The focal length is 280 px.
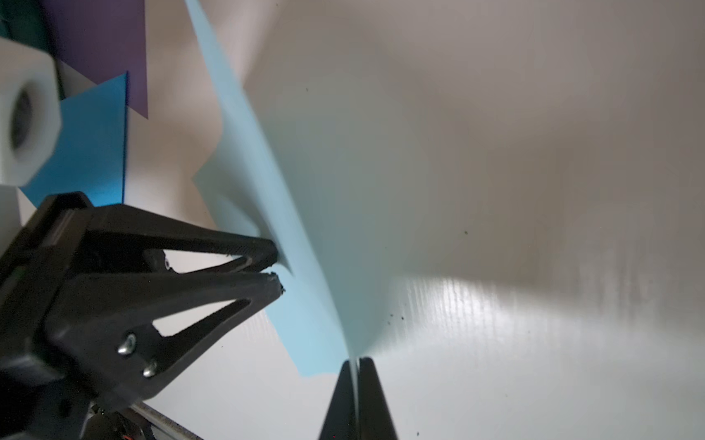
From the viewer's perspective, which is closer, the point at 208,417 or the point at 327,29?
the point at 327,29

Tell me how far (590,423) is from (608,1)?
13.2 cm

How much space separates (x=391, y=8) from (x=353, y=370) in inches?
4.49

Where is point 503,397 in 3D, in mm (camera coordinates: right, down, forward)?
(64, 71, 119)

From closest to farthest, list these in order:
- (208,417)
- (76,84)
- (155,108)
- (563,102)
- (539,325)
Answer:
1. (563,102)
2. (539,325)
3. (155,108)
4. (76,84)
5. (208,417)

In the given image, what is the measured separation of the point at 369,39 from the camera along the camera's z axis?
102mm

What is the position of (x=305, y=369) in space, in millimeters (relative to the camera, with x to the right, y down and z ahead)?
(-30, 87, 173)

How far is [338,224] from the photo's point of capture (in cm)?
13.1

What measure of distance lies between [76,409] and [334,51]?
16.2cm

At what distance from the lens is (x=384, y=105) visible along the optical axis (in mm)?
107

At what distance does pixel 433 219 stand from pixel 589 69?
0.202 feet

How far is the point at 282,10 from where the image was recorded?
0.114 m

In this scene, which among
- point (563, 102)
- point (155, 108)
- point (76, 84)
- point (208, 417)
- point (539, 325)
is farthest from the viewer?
point (208, 417)

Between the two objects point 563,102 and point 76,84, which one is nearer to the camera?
point 563,102

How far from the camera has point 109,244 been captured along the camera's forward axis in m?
0.126

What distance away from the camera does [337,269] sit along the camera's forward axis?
139mm

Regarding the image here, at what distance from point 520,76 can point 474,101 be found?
0.014m

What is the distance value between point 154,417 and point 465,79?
507 mm

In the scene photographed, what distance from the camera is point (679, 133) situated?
0.246 ft

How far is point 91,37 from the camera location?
184 mm

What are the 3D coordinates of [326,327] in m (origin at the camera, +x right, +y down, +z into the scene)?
(-0.014, 0.056, 0.154)

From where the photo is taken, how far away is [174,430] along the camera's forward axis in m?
0.349

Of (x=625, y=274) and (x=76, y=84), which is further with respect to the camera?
(x=76, y=84)
